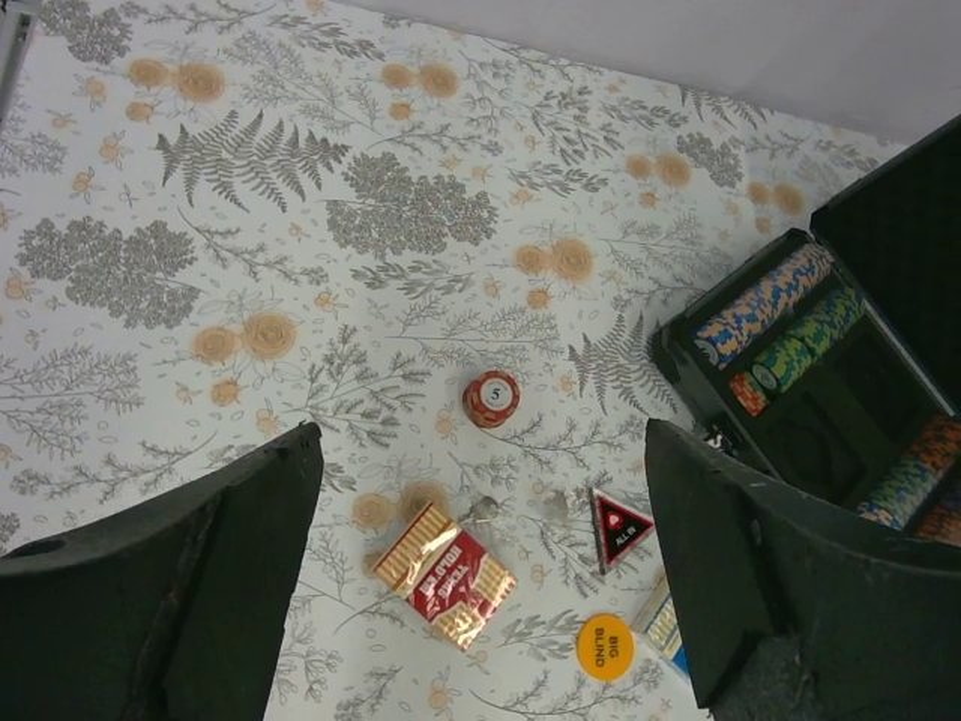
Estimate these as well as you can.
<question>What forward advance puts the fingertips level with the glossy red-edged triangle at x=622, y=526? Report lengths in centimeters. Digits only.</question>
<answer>13.3</answer>
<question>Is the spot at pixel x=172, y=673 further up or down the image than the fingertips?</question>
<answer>down</answer>
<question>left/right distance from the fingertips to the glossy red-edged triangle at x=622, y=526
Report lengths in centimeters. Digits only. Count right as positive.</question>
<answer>+11.4</answer>
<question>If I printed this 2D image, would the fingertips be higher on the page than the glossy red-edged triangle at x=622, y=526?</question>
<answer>yes</answer>
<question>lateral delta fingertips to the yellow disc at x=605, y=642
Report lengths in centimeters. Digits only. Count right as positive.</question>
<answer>+9.5</answer>
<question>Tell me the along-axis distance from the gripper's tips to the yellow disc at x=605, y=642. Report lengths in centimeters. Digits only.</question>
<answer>5.1</answer>
